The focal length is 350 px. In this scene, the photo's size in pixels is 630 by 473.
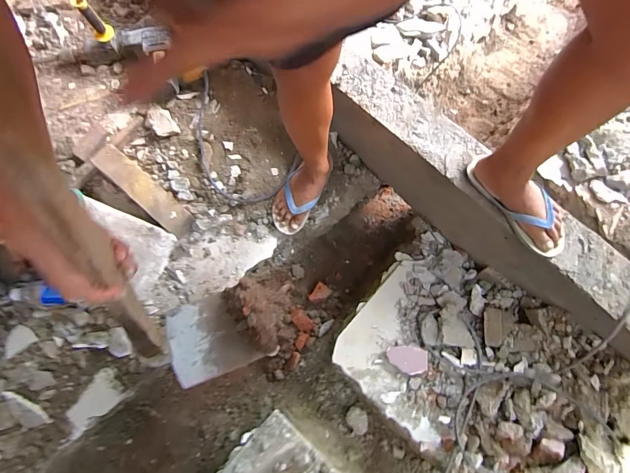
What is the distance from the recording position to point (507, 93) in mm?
1428

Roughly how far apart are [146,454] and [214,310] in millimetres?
509

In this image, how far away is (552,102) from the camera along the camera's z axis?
0.51 metres

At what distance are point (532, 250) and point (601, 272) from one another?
14.6cm

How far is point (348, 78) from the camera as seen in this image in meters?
0.89

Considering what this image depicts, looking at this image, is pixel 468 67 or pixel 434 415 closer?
pixel 434 415

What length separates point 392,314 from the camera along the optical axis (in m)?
0.94

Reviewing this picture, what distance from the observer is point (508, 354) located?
2.825 ft

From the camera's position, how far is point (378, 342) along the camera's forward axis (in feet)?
3.03

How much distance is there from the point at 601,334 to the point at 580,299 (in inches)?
3.83

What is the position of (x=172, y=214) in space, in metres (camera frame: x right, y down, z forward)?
(-0.380, -0.058, 0.933)

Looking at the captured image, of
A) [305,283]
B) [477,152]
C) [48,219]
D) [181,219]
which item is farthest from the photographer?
[305,283]

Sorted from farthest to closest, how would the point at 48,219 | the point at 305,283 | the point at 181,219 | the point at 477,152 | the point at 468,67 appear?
the point at 468,67 > the point at 305,283 > the point at 181,219 > the point at 477,152 > the point at 48,219

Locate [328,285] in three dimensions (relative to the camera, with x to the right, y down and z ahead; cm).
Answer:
(4.1, 15.2, 108.9)

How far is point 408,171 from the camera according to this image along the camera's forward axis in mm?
931

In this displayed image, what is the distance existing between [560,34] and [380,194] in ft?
3.68

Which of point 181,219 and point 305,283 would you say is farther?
point 305,283

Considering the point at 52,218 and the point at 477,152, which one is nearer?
the point at 52,218

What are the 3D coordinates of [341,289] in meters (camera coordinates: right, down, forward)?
(0.082, 0.164, 1.089)

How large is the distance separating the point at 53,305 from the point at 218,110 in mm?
698

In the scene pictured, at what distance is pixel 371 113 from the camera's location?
34.30 inches

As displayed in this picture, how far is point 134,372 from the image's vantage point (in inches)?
35.31

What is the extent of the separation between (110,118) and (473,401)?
1361mm
